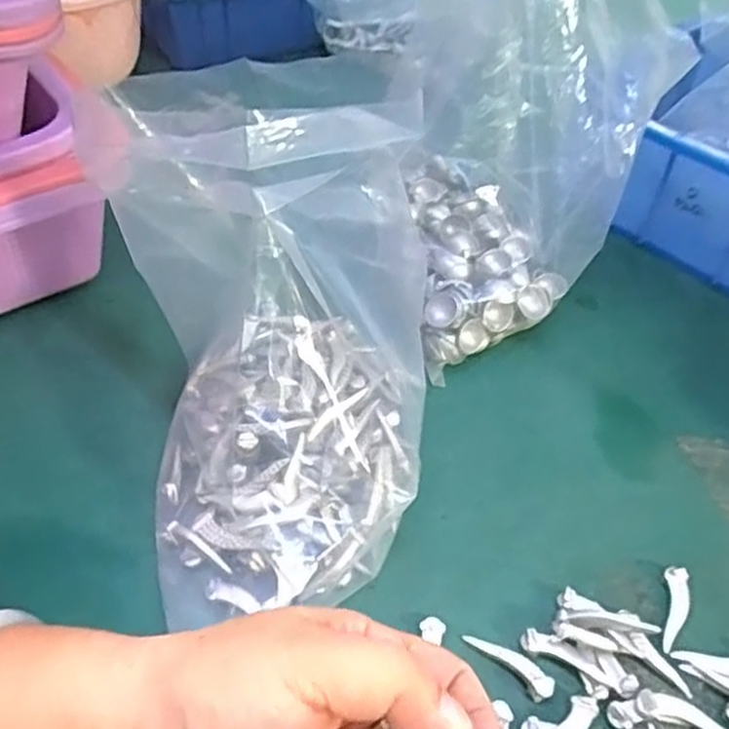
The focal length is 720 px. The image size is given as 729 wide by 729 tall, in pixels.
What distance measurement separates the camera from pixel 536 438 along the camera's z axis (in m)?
0.38

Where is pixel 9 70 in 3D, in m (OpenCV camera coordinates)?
(-0.158, -0.131, 0.322)

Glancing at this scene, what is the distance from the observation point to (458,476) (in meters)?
0.36

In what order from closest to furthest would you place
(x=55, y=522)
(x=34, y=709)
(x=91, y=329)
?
(x=34, y=709) < (x=55, y=522) < (x=91, y=329)

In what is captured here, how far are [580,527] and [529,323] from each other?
126 mm

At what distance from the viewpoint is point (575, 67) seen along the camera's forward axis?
13.86 inches

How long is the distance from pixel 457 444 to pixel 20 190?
0.25m

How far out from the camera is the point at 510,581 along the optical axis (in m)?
0.32

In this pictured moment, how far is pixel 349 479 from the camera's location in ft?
1.06

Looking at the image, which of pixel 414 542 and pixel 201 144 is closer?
pixel 414 542

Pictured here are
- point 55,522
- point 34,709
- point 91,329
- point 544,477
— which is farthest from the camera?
point 91,329

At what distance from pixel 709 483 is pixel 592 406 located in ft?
0.23

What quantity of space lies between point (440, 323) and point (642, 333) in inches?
5.40

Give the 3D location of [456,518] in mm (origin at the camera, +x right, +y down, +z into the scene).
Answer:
(44, 73, 342)

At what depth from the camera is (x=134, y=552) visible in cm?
31.8

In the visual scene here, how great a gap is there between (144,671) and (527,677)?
0.15 m

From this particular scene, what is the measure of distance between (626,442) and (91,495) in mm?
270

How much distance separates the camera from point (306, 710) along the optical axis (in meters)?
0.20

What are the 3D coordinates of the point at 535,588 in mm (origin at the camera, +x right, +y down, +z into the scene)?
(75, 99, 319)

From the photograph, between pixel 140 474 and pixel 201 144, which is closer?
pixel 140 474

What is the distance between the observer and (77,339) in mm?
408

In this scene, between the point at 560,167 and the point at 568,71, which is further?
the point at 560,167

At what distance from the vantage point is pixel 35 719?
207 mm
